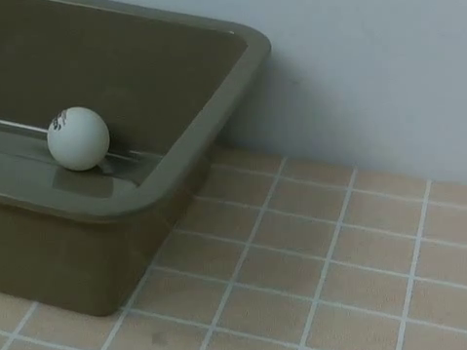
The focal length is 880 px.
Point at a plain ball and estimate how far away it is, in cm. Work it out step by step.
Location: (75, 131)
Edges: (56, 116), (101, 161)
Apparent size = sqrt((101 - 56)^2 + (161 - 116)^2) = 64 px
Real size: about 4.0 cm
Depth = focal length * real size / apparent size = 880 * 4.0 / 64 = 55.0 cm
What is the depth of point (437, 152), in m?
0.579
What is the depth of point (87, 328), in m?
0.465
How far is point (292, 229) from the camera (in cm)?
54.2
